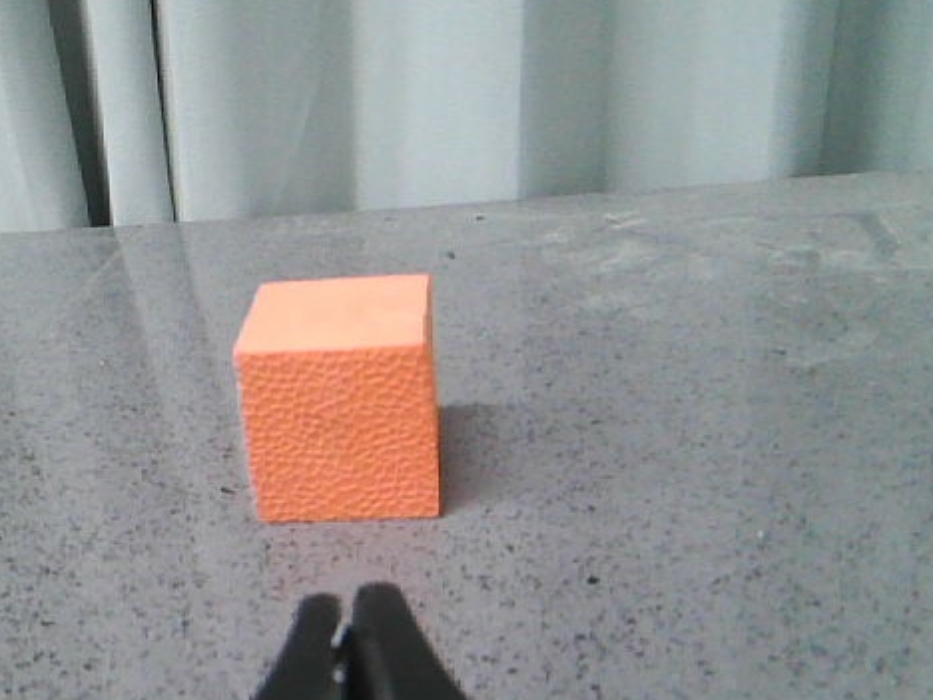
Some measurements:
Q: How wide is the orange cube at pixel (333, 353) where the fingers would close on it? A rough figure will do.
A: 6 cm
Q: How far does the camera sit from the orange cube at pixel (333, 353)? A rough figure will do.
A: 29 cm
